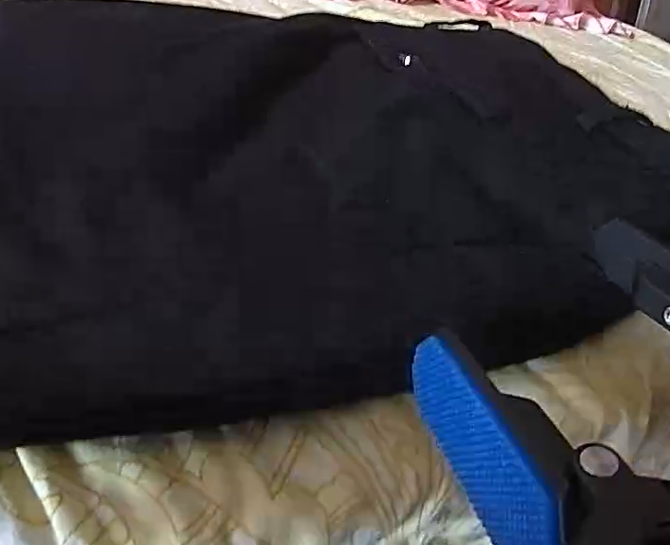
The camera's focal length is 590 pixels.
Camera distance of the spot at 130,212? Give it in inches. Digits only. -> 6.2
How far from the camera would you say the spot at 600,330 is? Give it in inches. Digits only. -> 7.3
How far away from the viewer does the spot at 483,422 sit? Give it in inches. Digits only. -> 3.7
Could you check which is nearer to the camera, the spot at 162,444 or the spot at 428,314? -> spot at 162,444
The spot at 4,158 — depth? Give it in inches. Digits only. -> 6.2
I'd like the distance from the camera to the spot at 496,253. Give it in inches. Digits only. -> 6.6
